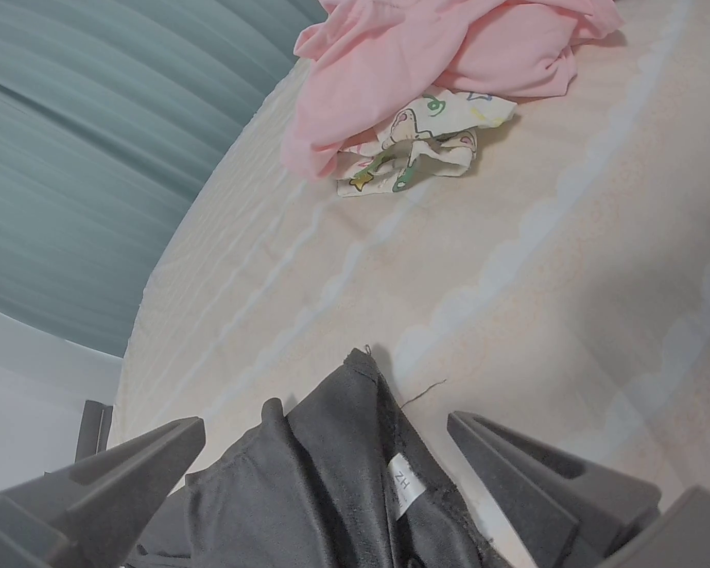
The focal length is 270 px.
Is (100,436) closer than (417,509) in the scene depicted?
No

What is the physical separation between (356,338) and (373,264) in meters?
0.047

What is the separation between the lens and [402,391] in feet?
0.401

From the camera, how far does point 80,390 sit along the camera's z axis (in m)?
1.328

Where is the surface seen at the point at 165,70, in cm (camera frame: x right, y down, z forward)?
(-82.9, -99.5, 82.4)

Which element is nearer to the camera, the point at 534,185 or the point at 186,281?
the point at 534,185

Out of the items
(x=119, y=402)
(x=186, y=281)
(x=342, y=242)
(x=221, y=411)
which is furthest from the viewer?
(x=119, y=402)

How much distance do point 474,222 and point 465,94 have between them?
0.091 m

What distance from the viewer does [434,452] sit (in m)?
0.101

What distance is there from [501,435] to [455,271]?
79 millimetres

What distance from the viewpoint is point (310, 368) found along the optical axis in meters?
0.169

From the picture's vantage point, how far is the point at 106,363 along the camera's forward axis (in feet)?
5.418

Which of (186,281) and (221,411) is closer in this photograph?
(221,411)

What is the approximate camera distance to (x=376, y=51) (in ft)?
0.473

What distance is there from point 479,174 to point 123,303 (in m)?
2.233

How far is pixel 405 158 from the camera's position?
17.1 cm

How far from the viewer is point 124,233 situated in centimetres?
121.7

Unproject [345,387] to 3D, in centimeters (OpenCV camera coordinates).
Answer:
(-0.4, 5.3, 13.2)

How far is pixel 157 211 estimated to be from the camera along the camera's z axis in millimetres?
1232

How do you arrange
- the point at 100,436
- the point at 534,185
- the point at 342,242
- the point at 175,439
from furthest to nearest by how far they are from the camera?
the point at 100,436
the point at 342,242
the point at 534,185
the point at 175,439

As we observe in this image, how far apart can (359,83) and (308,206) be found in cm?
12.7

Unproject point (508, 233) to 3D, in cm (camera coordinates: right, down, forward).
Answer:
(7.3, -2.4, 11.9)

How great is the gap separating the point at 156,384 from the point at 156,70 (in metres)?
1.351
